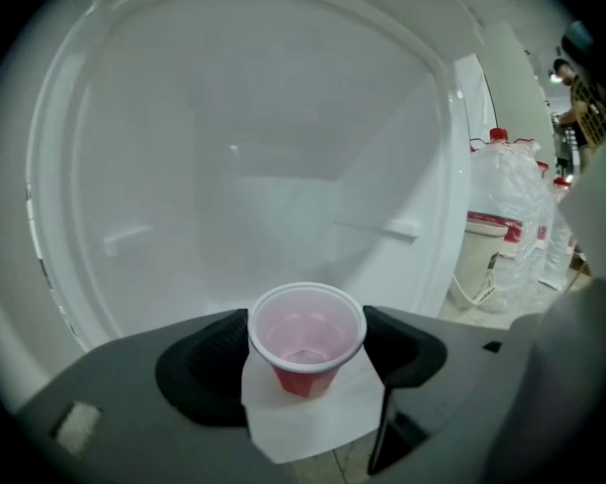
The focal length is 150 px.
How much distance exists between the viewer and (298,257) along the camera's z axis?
0.24 m

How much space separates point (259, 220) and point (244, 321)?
0.14 meters

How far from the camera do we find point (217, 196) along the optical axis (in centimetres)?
18.3

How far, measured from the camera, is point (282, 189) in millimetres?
205

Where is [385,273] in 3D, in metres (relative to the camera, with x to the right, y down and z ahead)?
(0.110, 0.044, 0.188)

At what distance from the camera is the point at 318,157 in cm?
20.4

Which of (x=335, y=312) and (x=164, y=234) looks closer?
(x=335, y=312)

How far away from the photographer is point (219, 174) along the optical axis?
17.7 cm

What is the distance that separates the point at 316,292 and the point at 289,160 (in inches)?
6.96

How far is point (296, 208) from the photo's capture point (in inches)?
8.58

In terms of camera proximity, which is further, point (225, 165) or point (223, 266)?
point (223, 266)

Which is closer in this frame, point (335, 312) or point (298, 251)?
point (335, 312)

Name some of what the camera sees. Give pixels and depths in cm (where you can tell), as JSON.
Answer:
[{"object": "white dispenser", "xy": [232, 161], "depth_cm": 17.7}, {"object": "red cup", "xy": [304, 375]}]

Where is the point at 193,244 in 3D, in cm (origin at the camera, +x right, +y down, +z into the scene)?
(-15.1, 0.5, 18.5)

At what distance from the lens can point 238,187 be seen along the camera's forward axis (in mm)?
189

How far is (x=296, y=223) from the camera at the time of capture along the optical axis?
0.22 metres

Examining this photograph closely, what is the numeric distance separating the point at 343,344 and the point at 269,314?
6.0 centimetres
